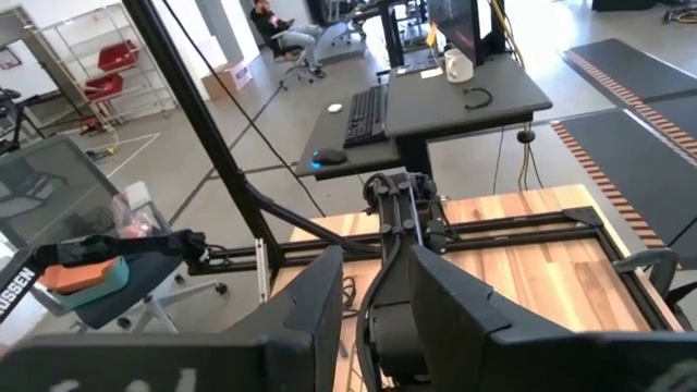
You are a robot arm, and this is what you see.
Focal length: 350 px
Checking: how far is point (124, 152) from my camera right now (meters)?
4.88 m.
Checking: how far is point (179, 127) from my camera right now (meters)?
5.10 m.
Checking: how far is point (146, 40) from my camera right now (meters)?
0.60 m.
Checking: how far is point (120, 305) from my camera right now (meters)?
1.53 m.
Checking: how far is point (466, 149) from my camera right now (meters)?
2.73 m.
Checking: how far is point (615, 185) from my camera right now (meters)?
2.04 m.
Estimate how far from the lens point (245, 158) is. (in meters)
3.70 m.
